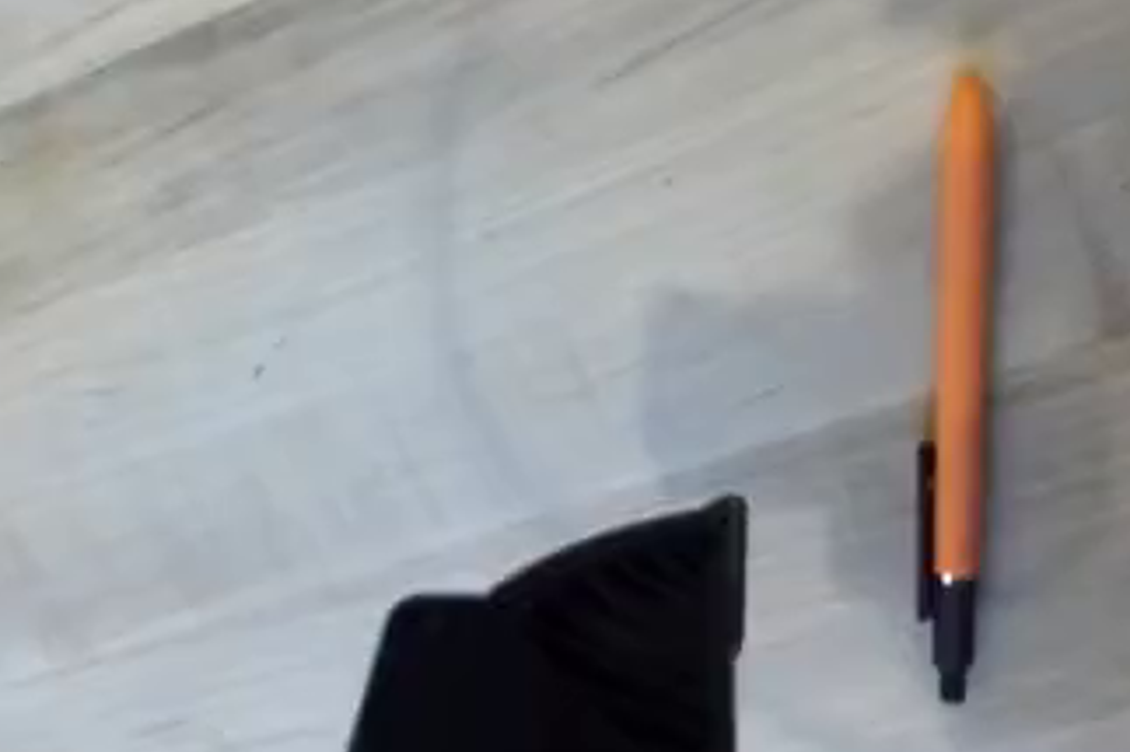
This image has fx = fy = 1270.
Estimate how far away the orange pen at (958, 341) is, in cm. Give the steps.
Actual span ≈ 14.6 cm
Edge pixels: (943, 697), (971, 72)
Apparent span = √((971 - 943)² + (697 - 72)²) = 626 px
Depth = focal length × actual span / apparent span = 1270 × 14.6 / 626 = 29.6 cm
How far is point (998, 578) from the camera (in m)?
0.307
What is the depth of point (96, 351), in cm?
33.0
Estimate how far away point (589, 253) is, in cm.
30.3
